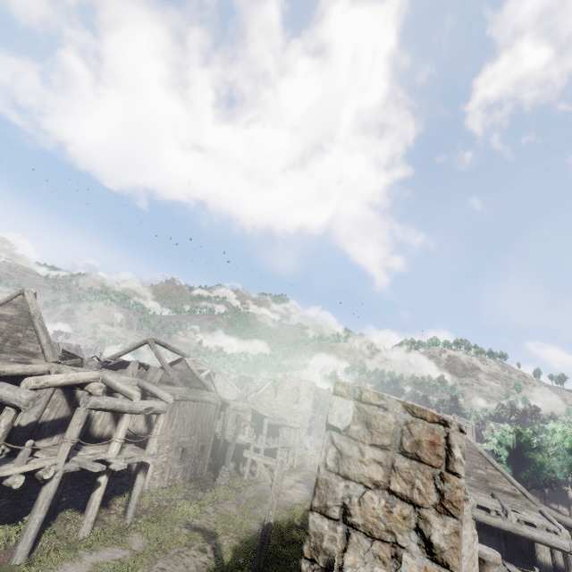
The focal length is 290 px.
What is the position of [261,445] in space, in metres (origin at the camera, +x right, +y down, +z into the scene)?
(-2.28, 14.82, 26.56)

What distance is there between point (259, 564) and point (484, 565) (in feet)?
20.1

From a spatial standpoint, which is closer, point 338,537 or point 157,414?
point 338,537

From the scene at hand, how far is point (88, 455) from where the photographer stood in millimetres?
11555

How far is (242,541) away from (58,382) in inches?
442

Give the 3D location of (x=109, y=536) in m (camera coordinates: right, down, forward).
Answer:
(-6.81, 9.68, 11.04)

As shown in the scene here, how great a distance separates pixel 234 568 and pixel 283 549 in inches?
163

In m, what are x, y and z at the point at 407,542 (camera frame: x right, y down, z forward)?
(1.06, 2.24, 2.49)

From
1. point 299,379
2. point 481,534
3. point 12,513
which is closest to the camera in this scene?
point 12,513

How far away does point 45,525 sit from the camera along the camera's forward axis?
1085 centimetres

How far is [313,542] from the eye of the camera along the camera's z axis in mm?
2613

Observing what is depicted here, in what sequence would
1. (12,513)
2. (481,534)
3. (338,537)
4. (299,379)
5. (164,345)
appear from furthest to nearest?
(299,379), (164,345), (481,534), (12,513), (338,537)

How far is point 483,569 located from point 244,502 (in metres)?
16.7

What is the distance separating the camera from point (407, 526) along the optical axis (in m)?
2.53

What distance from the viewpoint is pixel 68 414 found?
12383mm

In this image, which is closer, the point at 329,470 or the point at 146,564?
the point at 329,470

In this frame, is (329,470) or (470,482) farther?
(470,482)

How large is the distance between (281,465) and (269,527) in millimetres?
1698

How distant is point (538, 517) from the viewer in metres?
15.1

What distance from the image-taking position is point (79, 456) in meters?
11.1

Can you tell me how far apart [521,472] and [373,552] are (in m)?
33.0

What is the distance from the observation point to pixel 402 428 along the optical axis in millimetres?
2848

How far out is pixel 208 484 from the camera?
68.1ft
